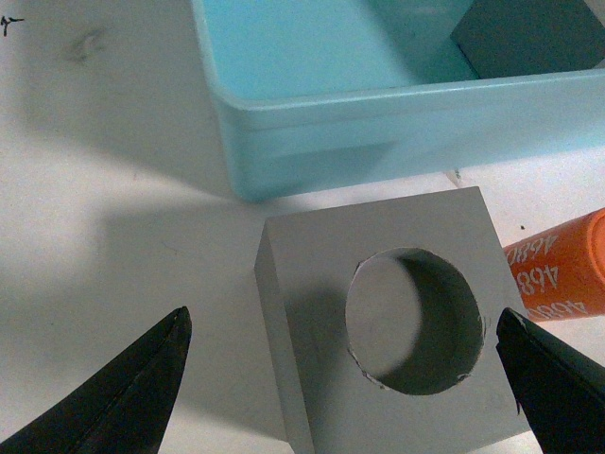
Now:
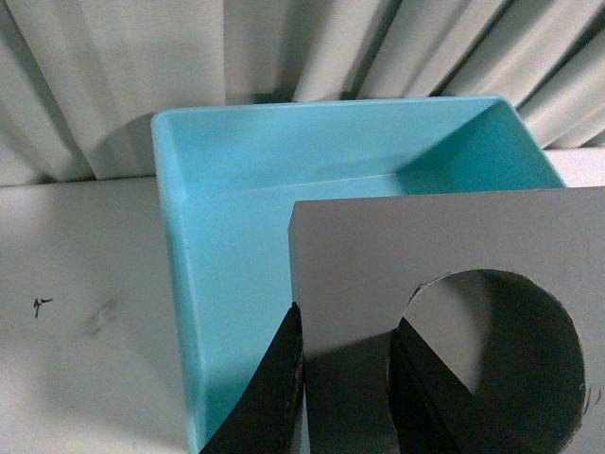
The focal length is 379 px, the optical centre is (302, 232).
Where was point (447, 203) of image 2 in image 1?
moved
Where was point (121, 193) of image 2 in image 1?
out of view
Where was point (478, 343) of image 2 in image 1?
moved
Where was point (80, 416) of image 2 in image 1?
[70, 139]
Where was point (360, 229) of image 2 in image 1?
moved
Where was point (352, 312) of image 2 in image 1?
moved
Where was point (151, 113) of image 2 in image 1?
out of view
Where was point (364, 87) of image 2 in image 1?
out of view
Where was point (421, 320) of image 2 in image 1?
moved
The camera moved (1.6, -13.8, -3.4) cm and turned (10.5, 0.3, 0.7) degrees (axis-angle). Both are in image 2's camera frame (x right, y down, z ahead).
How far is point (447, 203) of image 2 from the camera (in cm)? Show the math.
Same point in image 1: it moved, so can't triangulate
Depth by eye ≈ 9.2 cm
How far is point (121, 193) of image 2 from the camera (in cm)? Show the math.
Same point in image 1: out of view, so can't triangulate
Depth by eye ≈ 34.0 cm
